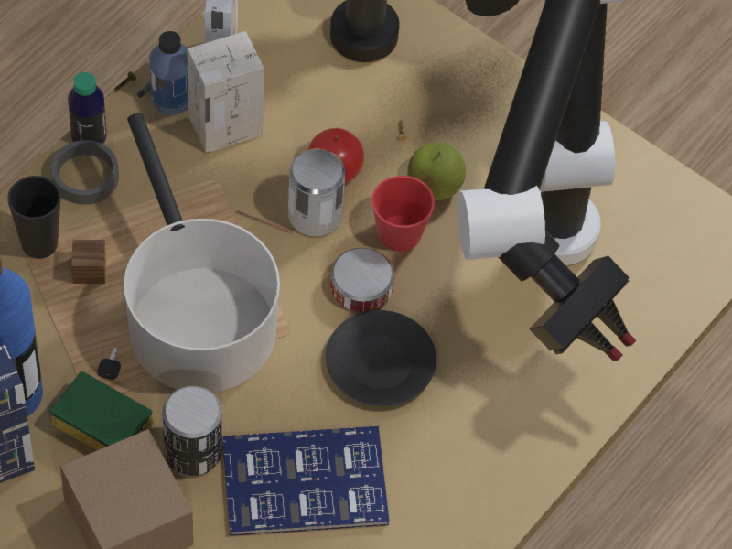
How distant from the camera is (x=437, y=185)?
329.5 cm

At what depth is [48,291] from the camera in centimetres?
323.7

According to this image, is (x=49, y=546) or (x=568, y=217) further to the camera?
(x=568, y=217)

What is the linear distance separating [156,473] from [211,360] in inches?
6.99

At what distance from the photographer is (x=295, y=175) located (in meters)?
3.23

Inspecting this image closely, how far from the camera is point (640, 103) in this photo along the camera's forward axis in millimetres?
4615

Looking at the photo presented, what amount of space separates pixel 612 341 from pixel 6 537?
838 mm

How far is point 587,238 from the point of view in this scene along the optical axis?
10.772 ft

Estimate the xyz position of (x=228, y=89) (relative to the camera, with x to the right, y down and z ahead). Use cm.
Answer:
(-18.5, -24.9, 326.7)

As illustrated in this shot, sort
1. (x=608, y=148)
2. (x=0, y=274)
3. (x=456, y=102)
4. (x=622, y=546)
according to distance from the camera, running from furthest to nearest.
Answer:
(x=622, y=546)
(x=456, y=102)
(x=608, y=148)
(x=0, y=274)

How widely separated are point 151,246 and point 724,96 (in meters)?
1.78

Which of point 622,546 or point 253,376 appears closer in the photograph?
point 253,376

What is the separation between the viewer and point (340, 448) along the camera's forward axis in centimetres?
311.9

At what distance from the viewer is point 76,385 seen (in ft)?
10.24

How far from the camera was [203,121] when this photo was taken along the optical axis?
331.9 cm

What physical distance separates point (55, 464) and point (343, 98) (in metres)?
0.70

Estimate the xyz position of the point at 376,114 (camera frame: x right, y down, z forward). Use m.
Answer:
(0.015, -0.225, 3.421)
